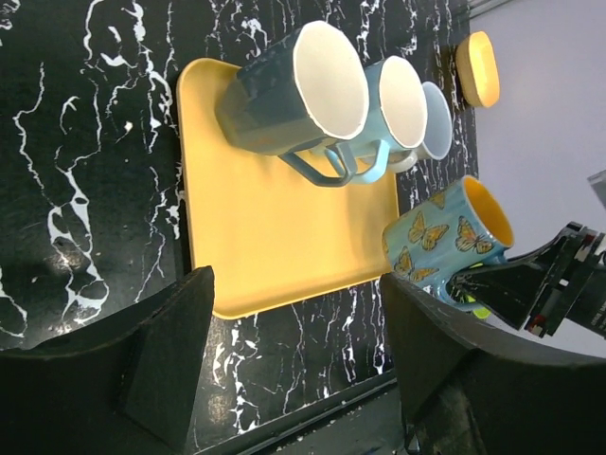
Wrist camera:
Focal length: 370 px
Does the tan butterfly-patterned mug @ column 459, row 229 fail to be farther from the lens than the grey-blue mug @ column 299, row 99?
no
Viewed from the camera, which direction does the grey-blue mug @ column 299, row 99 move if it trades places with the tan butterfly-patterned mug @ column 459, row 229: left or right?
right
Suppose this photo were printed on window glass so it reads correctly from indoors. Seen from outdoors, is the grey-blue mug @ column 299, row 99 to the right or left of the tan butterfly-patterned mug @ column 459, row 229?
right
